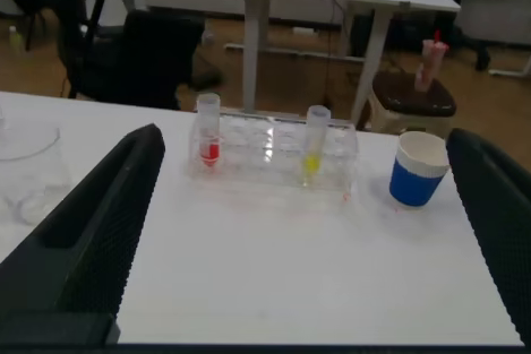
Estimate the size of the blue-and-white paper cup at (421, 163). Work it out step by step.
Real size: about 10.4 cm
Opposite edges: (413, 206), (427, 134)
Apparent size = sqrt((427 - 413)^2 + (206 - 134)^2) = 73 px
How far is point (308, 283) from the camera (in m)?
0.423
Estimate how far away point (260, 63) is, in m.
2.593
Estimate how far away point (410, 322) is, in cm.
39.4
